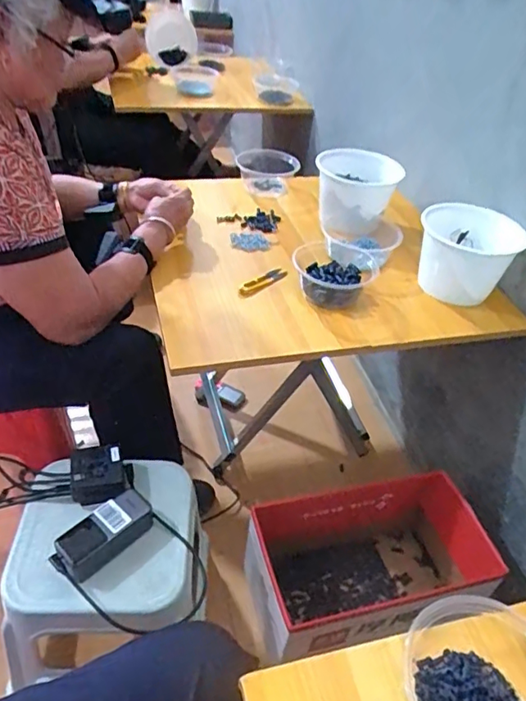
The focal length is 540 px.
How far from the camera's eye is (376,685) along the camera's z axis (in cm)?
45.3

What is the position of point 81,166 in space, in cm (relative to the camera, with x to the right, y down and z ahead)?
(-64.1, -64.9, 190.5)

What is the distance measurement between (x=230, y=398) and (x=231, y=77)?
1.135 meters

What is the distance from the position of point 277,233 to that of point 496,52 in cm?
49.3

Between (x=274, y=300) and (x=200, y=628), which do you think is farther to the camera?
(x=274, y=300)

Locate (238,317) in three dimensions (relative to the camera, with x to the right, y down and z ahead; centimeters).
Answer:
(-3.9, -5.3, 86.7)

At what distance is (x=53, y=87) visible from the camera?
0.916 m

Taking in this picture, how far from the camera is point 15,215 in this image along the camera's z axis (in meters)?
0.739

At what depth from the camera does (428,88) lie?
1.149 meters

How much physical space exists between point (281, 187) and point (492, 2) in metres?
0.515

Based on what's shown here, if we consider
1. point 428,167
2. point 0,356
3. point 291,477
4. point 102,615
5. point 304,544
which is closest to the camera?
point 102,615

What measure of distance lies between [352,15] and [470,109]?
2.021ft

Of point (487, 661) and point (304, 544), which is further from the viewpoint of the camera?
point (304, 544)

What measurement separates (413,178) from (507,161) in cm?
25.0

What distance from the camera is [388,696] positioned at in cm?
44.7

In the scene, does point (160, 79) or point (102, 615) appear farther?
point (160, 79)

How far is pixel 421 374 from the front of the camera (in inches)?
51.48

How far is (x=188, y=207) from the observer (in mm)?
1005

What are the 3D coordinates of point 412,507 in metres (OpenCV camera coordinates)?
(0.306, 0.321, 1.103)

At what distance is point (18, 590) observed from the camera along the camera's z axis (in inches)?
28.51

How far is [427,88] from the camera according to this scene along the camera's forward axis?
1.157 meters

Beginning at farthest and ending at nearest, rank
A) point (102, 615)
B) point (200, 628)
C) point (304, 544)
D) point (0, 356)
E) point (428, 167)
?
point (428, 167)
point (304, 544)
point (0, 356)
point (102, 615)
point (200, 628)

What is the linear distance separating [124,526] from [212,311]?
34.1 centimetres
